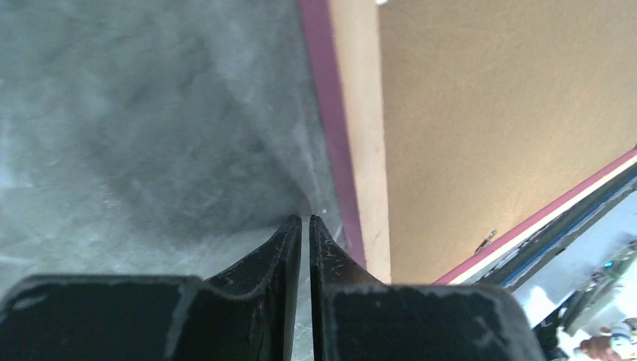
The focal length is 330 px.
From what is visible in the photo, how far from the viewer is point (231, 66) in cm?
10.0

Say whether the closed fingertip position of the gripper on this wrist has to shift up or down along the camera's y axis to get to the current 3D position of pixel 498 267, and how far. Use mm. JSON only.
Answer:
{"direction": "down", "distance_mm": 74}

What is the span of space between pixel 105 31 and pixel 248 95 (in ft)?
0.136

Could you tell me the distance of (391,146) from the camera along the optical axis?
5.92 inches

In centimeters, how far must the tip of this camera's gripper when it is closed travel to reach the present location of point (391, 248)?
7.3

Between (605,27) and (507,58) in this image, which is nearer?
(507,58)

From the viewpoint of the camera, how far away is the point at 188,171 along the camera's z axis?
11.2cm

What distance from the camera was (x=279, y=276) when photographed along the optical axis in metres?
0.081

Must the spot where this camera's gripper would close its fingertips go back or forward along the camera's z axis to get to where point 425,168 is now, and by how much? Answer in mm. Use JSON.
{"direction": "forward", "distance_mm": 23}

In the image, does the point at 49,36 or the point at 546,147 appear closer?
the point at 49,36

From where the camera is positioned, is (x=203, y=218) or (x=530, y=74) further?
(x=530, y=74)

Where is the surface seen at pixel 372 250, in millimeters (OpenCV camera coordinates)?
(29, 35, 167)

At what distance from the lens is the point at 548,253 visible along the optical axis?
0.398 meters

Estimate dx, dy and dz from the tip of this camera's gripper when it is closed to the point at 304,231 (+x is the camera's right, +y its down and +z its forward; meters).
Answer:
(0.000, 0.006, 0.010)

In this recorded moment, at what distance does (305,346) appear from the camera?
0.211 m

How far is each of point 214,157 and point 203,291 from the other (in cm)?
8.4

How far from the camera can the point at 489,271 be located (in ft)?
1.120

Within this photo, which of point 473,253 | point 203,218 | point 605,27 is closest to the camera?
point 203,218

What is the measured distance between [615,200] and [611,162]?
0.475ft

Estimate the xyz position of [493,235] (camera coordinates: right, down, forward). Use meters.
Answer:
(0.149, 0.044, 0.271)

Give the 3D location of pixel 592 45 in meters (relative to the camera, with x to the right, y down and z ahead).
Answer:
(0.158, -0.079, 0.184)

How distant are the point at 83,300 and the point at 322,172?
4.53 inches

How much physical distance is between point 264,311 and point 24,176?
82 millimetres

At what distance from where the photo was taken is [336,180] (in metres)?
0.147

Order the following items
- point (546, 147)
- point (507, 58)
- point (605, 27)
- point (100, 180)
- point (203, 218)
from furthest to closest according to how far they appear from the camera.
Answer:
1. point (546, 147)
2. point (605, 27)
3. point (507, 58)
4. point (203, 218)
5. point (100, 180)

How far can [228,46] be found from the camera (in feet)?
0.315

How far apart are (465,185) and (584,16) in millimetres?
105
